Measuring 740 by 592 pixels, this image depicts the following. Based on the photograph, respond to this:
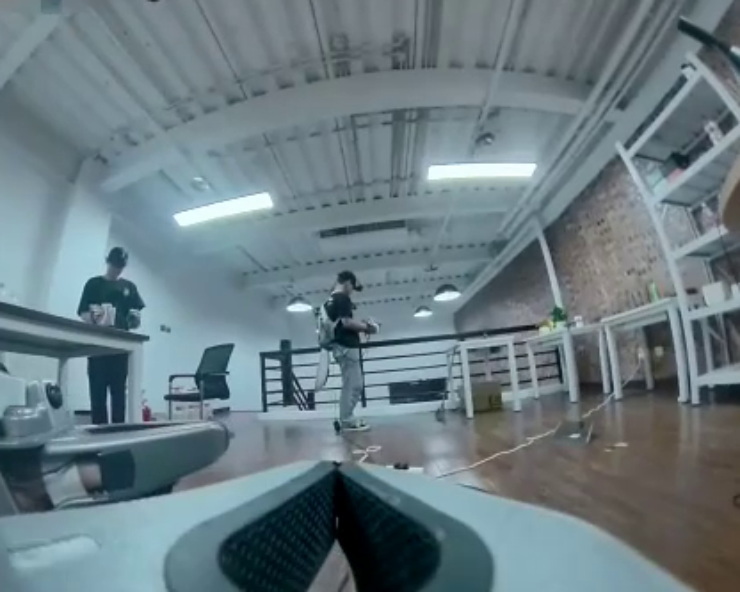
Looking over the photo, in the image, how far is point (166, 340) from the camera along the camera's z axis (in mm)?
3168

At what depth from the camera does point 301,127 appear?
8.381 ft

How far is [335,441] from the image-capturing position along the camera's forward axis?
195.7 cm

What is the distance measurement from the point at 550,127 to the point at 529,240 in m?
2.01

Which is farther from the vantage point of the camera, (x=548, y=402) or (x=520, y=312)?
(x=520, y=312)

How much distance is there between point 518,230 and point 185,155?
494.0 cm

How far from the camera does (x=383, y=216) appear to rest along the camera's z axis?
3.90 m

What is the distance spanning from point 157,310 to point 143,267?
0.64m

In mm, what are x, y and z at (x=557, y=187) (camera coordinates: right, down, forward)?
(2704, -1595, 3435)

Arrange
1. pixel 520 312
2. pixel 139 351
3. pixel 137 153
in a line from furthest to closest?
1. pixel 520 312
2. pixel 137 153
3. pixel 139 351

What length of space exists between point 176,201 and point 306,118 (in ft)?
7.65

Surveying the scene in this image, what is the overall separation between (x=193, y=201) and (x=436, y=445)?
4037 millimetres

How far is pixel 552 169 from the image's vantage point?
297.1 centimetres

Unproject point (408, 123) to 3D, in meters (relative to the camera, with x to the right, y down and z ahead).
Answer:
(0.443, -1.876, 2.714)

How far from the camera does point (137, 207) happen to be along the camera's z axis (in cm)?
278.6

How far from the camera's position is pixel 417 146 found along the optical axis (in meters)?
3.06

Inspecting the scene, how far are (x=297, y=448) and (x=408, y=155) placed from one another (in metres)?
3.38

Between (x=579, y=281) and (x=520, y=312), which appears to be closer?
(x=579, y=281)

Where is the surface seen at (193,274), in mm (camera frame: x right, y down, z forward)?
(-2963, -422, 3969)

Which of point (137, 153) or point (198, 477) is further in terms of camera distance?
point (137, 153)

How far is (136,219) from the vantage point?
2.76m

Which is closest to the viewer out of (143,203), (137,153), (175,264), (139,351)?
(139,351)

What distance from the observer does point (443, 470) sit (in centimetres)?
116.4
